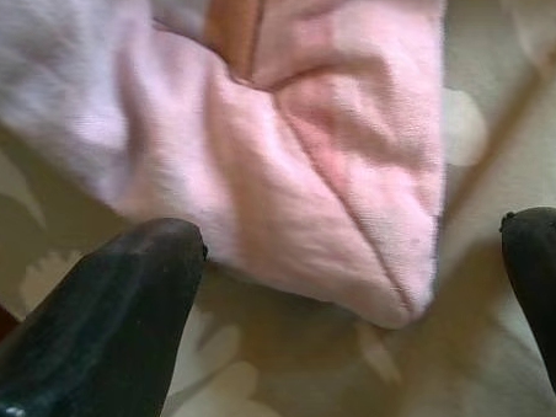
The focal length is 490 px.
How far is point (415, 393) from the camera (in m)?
0.110
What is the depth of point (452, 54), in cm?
11.5
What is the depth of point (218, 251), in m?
0.103
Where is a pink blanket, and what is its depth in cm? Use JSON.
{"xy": [233, 78], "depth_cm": 10.4}
